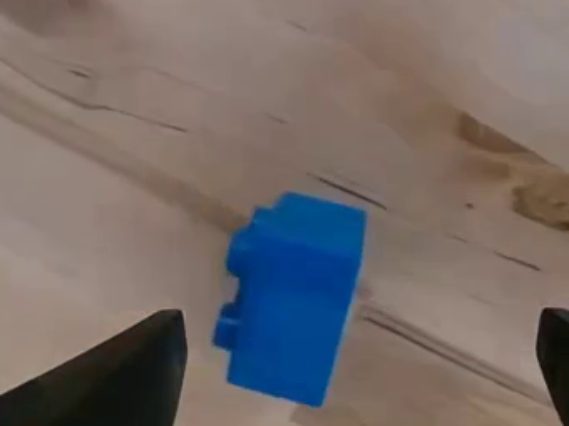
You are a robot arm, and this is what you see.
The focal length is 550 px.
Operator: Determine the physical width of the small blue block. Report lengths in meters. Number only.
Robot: 0.022
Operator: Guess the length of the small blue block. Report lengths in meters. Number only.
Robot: 0.044
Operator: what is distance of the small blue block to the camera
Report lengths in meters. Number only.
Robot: 0.104
